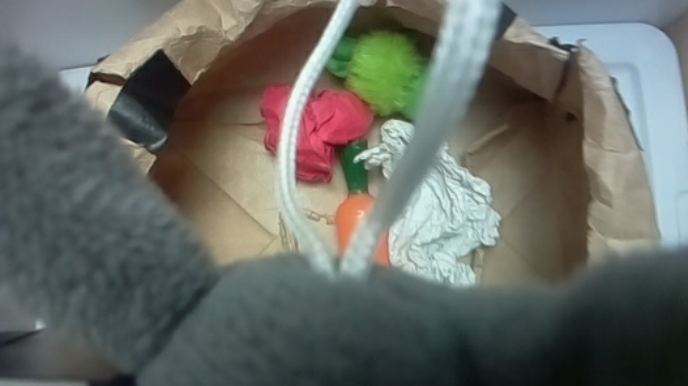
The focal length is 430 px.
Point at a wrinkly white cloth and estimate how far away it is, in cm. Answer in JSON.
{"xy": [440, 210], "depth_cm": 24.2}
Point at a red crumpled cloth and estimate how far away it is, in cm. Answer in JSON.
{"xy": [317, 131], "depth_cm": 23.0}
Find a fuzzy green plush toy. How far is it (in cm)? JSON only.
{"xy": [385, 68], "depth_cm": 23.8}
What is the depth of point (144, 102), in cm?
17.5
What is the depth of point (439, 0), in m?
0.171
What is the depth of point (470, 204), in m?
0.243
